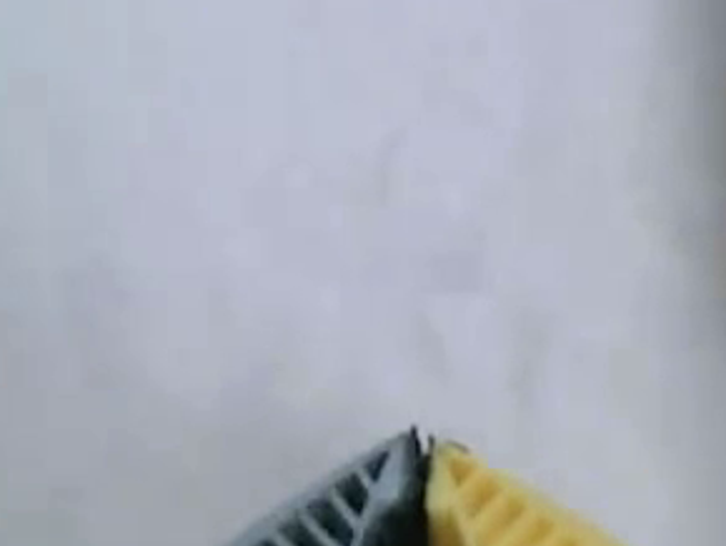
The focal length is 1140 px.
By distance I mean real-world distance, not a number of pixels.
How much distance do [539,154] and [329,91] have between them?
0.112 ft

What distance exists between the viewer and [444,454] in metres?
0.13

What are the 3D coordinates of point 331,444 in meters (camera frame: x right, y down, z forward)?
(-0.004, 0.024, 0.159)

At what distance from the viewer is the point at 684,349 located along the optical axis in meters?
0.15

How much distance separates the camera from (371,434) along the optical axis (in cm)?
15.8

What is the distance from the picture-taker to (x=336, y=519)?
0.384ft

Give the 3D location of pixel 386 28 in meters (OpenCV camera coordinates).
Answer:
(0.004, -0.038, 0.176)

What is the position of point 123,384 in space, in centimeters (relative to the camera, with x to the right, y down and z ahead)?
(-3.4, 1.6, 16.8)

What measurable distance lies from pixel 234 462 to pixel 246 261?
0.096ft

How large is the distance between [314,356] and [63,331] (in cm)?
3.8

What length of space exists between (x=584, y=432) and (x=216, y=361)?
2.11 inches

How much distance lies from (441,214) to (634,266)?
0.03m

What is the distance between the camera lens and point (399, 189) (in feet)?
0.55

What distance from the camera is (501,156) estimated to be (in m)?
0.17

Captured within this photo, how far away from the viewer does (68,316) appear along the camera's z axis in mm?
173

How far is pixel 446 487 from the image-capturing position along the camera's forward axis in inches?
4.84

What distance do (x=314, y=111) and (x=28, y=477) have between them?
6.7cm

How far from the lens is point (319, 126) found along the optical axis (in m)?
0.17
